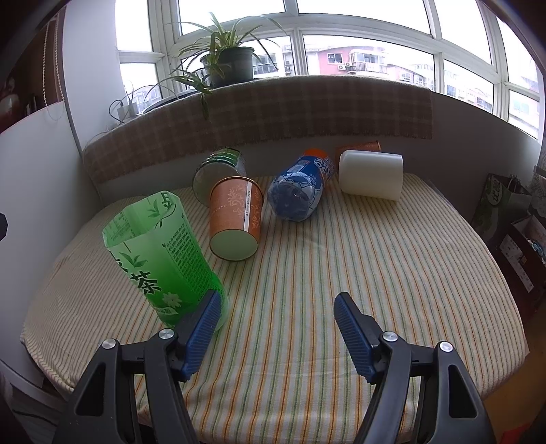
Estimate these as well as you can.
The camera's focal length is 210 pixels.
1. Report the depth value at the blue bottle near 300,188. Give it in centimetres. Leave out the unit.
24.1
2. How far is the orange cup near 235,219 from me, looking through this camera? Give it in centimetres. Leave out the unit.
20.7
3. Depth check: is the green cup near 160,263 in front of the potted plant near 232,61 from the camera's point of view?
Yes.
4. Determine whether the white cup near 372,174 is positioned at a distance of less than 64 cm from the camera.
Yes.
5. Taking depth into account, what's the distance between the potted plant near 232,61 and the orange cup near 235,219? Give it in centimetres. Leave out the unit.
46.8
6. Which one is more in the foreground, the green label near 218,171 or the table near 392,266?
table
